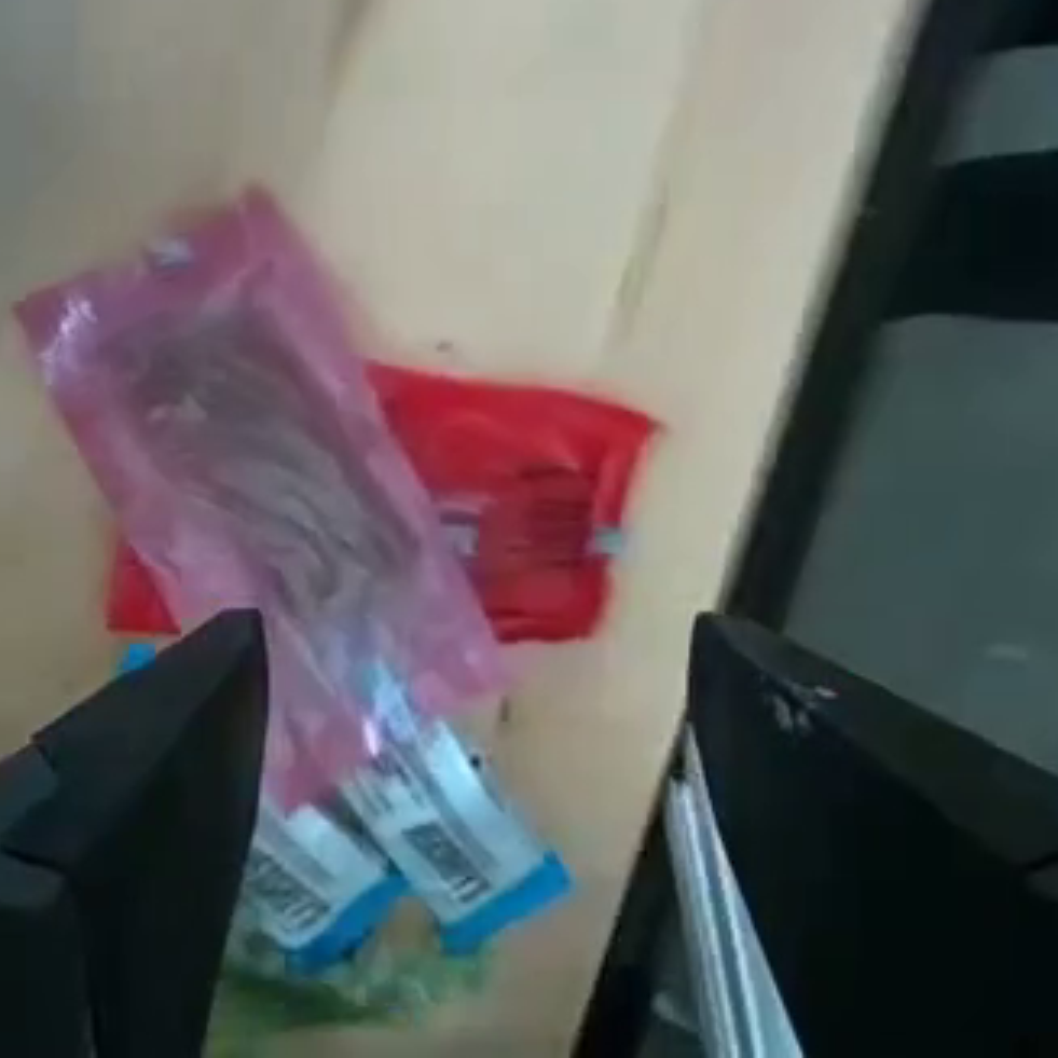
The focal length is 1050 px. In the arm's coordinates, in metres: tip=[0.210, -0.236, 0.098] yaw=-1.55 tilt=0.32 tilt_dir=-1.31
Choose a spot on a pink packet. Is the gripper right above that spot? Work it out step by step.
Pink packet: pixel (198, 360)
Where the gripper would land: (282, 443)
Error right in the image ≈ -0.015 m
Error up in the image ≈ 0.017 m
Image right, in the arm's axes = (cos(yaw), sin(yaw)) = (cos(-1.55), sin(-1.55)) = (0.021, -1.000)
Image up, in the arm's axes = (-sin(yaw), cos(yaw)) = (1.000, 0.021)
Move = error right × image right + error up × image up = -0.015 × (0.021, -1.000) + 0.017 × (1.000, 0.021) = (0.017, 0.015) m
Target = tip + move = (0.210, -0.236) + (0.017, 0.015) = (0.227, -0.221) m
Distance to move = √(0.017² + 0.015²) = 0.023 m
Lined up (within 0.02 m)? 0.023 ≥ 0.02, so no
